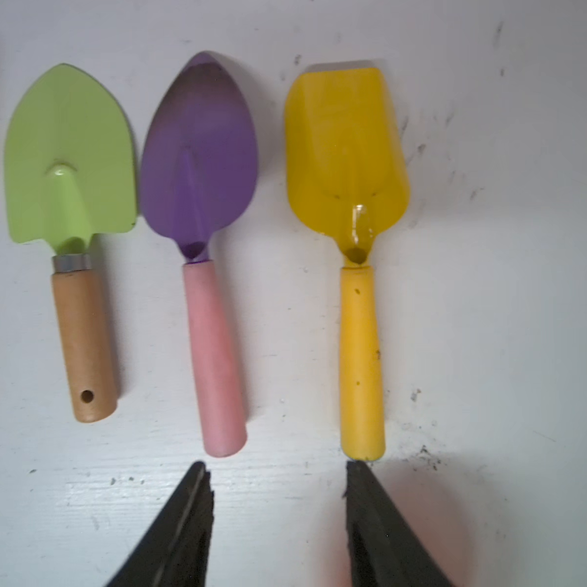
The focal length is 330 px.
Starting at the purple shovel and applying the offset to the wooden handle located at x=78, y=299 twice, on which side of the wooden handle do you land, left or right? left
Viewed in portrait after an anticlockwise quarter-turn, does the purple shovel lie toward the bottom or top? bottom
